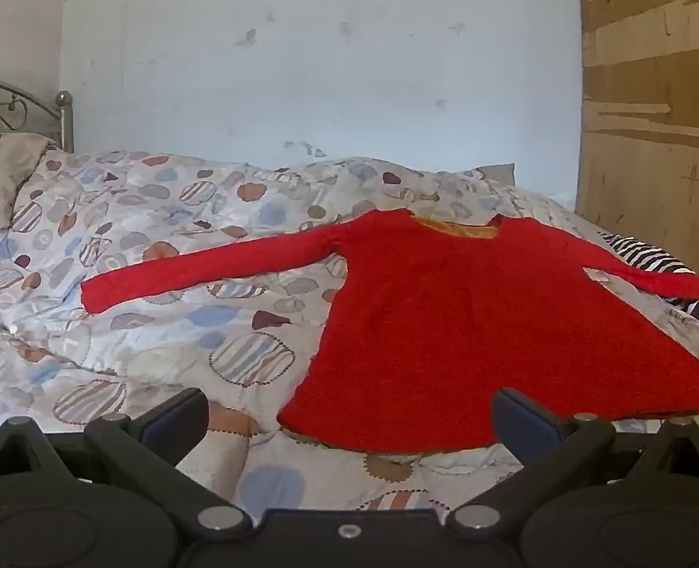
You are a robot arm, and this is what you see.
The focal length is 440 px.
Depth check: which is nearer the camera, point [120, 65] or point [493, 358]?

point [493, 358]

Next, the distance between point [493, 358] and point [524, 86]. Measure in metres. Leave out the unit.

1.554

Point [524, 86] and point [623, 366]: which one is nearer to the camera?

point [623, 366]

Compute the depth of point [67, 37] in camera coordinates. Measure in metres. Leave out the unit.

1.544

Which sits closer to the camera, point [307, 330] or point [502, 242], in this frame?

point [307, 330]

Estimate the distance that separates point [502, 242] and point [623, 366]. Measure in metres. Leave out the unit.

0.391

